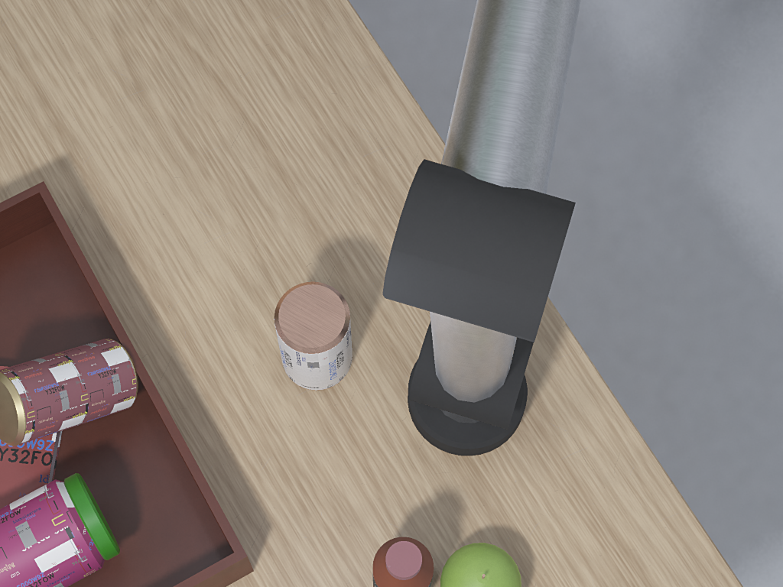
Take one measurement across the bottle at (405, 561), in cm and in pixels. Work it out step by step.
Physical size ≈ 4.9 cm
Edge pixels: (373, 561), (432, 561)
Apparent size = 432 - 373 = 59 px
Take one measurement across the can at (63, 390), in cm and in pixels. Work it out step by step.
Physical size ≈ 6.5 cm
Edge pixels: (53, 354), (74, 425)
Apparent size = √((74 - 53)² + (425 - 354)²) = 74 px
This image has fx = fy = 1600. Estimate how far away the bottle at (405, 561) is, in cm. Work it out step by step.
Distance from the camera = focal length · physical size / apparent size = 1600 · 4.9 / 59 = 132.9 cm
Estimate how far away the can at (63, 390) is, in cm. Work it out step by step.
Distance from the camera = focal length · physical size / apparent size = 1600 · 6.5 / 74 = 140.5 cm
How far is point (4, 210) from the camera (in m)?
1.47
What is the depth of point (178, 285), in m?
1.52
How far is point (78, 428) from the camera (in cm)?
147.3
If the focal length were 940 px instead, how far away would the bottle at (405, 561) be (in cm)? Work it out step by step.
Distance from the camera = focal length · physical size / apparent size = 940 · 4.9 / 59 = 78.1 cm
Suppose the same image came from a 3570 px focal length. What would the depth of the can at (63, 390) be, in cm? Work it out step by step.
Distance from the camera = focal length · physical size / apparent size = 3570 · 6.5 / 74 = 313.6 cm
